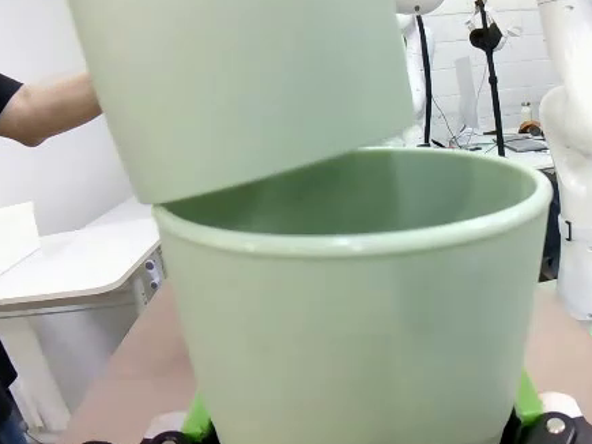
Can you tell me which is farther away, pixel (564, 356) or pixel (66, 339)?
Between pixel (66, 339) and pixel (564, 356), the one that lies farther from the camera is pixel (66, 339).

Can you tell me which is farther away, pixel (560, 288) or pixel (252, 429)?
Between pixel (252, 429) and pixel (560, 288), the one that lies farther from the camera is pixel (560, 288).

Can you tell me which is farther away, pixel (279, 292) or pixel (110, 371)?
Between pixel (110, 371) and pixel (279, 292), the one that lies farther from the camera is pixel (110, 371).

So how far away from us is pixel (168, 429) in this picture?
Pixel (168, 429) sits 111 millimeters from the camera.

how far is pixel (560, 288) from pixel (110, 371) in real life
A string stretched from pixel (110, 371) to pixel (560, 288) would measure 737 millimeters.

